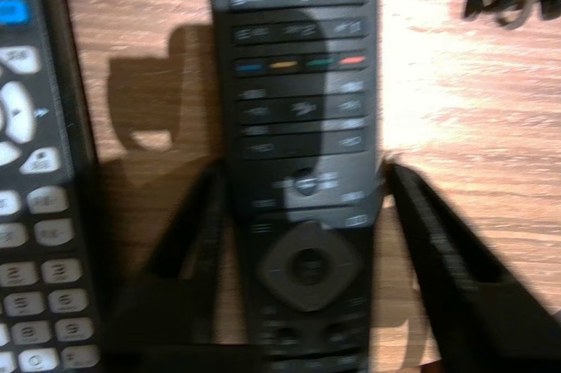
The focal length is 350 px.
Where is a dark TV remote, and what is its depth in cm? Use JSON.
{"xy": [296, 26], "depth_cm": 7.8}
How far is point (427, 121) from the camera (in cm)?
12.2
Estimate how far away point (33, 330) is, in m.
0.116
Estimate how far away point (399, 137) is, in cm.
12.3
